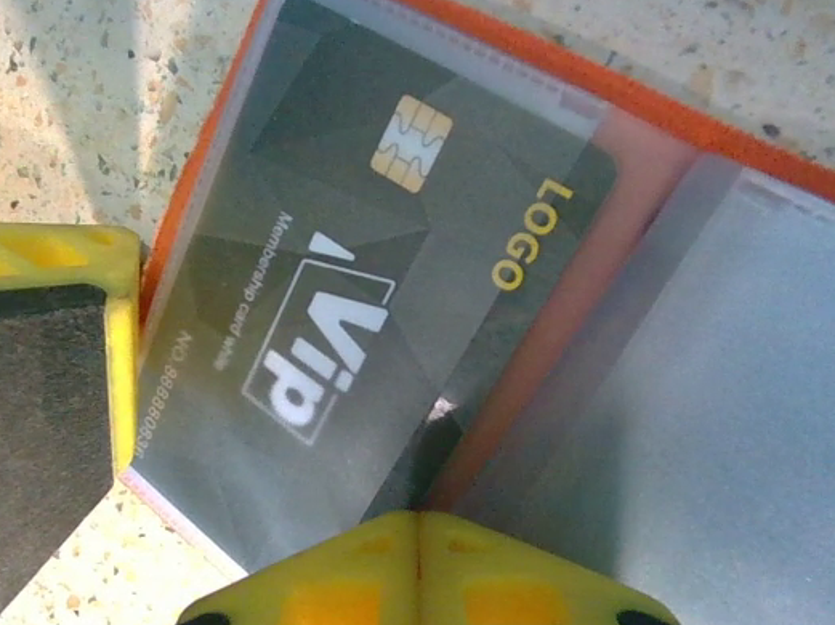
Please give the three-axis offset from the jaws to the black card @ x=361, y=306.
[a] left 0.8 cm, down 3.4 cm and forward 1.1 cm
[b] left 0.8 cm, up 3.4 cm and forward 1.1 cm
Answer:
[b] left 0.8 cm, up 3.4 cm and forward 1.1 cm
